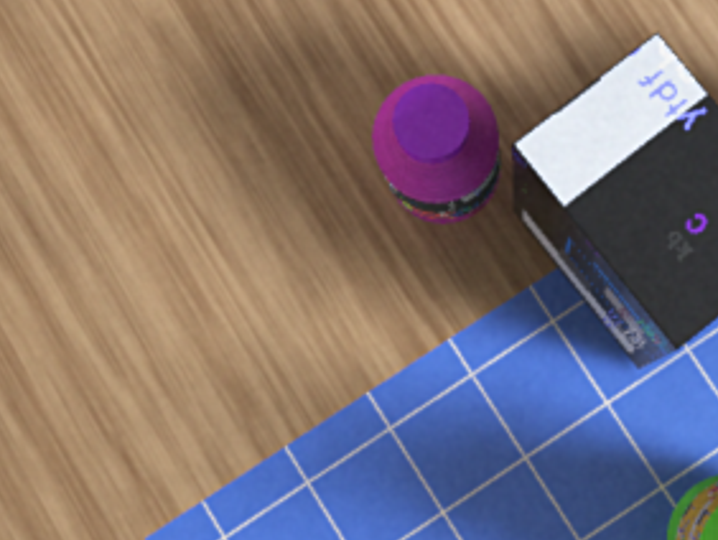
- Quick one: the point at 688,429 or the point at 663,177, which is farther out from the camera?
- The point at 688,429.
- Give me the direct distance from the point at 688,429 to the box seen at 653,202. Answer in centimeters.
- 19.3 cm.
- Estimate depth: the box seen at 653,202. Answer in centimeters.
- 53.4 cm.
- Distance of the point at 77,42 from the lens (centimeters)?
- 74.2 cm.
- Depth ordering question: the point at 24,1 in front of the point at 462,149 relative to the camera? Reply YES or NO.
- NO.
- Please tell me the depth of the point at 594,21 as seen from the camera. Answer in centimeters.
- 71.9 cm.
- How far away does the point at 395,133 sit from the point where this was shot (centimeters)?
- 61.0 cm.
